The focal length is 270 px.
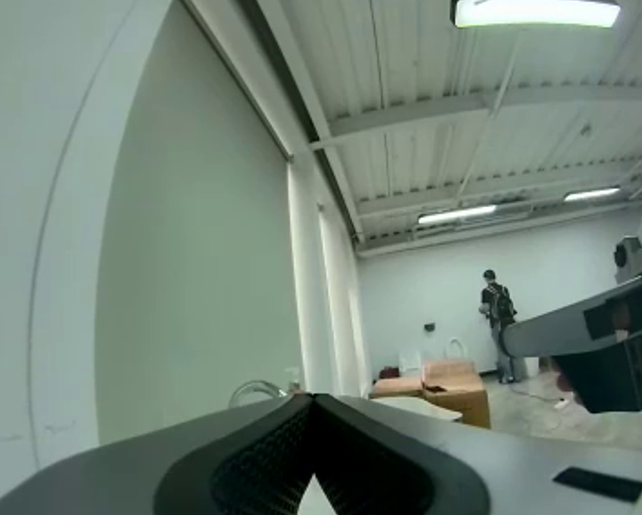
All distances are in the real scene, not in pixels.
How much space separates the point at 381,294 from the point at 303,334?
8.677ft

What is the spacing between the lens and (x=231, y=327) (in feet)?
3.19

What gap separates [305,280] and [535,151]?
3.27 meters

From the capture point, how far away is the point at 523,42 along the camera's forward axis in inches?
57.75

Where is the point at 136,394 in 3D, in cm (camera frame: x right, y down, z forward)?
(-41.3, 31.1, 50.8)

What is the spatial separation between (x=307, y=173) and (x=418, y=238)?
8.388ft

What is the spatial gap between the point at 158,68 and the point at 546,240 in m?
5.42

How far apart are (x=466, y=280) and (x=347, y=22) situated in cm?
385.8

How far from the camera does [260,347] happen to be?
1.17 meters

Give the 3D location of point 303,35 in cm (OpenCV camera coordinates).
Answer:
(-10.2, -142.9, 146.8)

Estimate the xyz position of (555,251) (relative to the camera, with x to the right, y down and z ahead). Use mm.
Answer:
(3988, -104, 3856)

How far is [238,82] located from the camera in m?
1.40

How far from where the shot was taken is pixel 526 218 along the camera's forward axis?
154.01 inches

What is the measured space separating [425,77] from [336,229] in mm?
1854

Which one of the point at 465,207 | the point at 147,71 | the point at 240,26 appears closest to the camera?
the point at 147,71

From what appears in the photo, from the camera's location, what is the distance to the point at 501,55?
161.0 centimetres

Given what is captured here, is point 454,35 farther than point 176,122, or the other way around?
point 454,35

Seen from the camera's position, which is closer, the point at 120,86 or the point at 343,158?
the point at 120,86

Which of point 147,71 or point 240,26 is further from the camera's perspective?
point 240,26

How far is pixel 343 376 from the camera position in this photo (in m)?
2.54

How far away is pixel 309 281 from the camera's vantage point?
1901 mm

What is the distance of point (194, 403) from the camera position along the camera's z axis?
0.69 metres

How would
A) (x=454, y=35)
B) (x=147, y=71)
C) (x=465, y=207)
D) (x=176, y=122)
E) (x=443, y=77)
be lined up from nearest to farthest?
1. (x=147, y=71)
2. (x=176, y=122)
3. (x=454, y=35)
4. (x=443, y=77)
5. (x=465, y=207)
